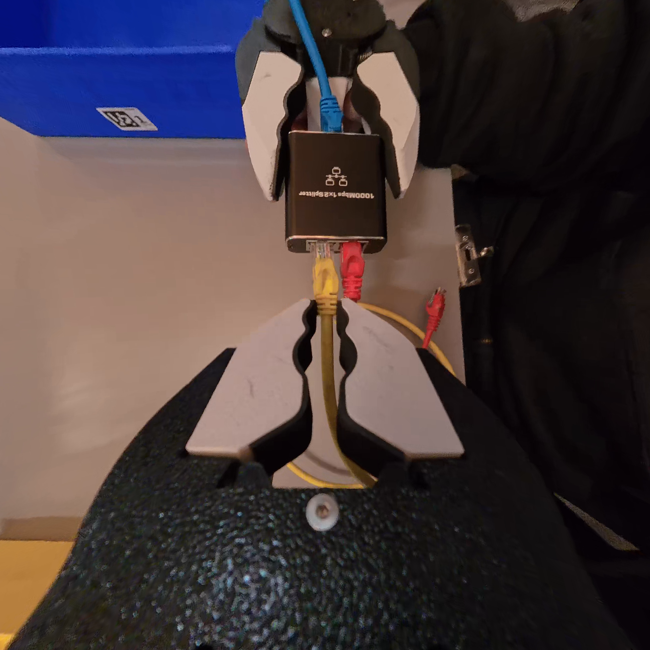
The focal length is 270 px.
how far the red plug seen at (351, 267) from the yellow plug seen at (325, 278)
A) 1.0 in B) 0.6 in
B
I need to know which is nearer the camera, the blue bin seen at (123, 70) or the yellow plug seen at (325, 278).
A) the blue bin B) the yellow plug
B
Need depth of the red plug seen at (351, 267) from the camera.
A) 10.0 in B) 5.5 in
B
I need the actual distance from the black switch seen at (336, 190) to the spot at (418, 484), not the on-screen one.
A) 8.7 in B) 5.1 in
B
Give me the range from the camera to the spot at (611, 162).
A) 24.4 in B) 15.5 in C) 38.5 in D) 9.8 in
D
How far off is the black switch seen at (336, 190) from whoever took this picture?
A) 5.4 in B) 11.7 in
A
